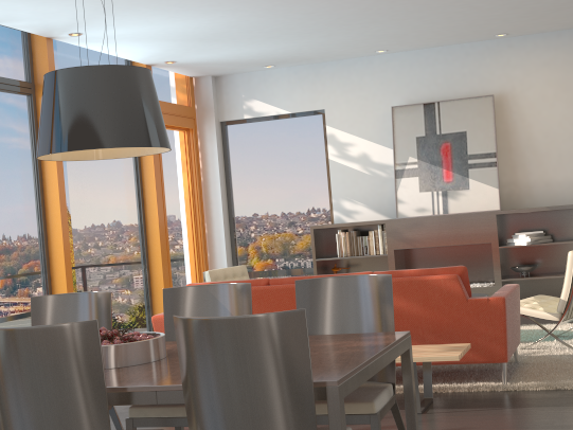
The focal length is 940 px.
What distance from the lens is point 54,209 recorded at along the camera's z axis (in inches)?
350

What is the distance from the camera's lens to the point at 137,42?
9.46 meters

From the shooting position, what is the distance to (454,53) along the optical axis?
432 inches

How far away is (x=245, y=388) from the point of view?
9.89ft

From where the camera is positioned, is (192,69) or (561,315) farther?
(192,69)

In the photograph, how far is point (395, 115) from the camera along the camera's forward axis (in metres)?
11.1

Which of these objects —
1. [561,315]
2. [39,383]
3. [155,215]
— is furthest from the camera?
[155,215]

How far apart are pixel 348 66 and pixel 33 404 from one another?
8657 mm

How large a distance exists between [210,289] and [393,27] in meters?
5.62

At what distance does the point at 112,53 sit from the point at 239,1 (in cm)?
236

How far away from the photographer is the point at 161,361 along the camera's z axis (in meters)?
3.94

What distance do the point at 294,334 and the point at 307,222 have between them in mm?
8701

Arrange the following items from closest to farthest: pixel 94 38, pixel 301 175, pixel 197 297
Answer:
1. pixel 197 297
2. pixel 94 38
3. pixel 301 175

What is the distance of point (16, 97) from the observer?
8.70m

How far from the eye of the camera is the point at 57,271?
350 inches

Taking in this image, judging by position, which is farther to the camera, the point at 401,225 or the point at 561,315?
the point at 401,225

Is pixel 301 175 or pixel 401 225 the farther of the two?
pixel 301 175

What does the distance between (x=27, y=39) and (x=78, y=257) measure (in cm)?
218

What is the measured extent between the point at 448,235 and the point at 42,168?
4392 mm

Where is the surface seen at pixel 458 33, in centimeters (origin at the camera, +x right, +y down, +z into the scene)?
(189, -200, 1027)

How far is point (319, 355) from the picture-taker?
3.72 m

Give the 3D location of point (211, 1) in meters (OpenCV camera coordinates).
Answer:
(-0.63, -1.80, 7.96)

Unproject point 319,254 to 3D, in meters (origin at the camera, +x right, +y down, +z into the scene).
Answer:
(0.39, 0.47, 11.04)
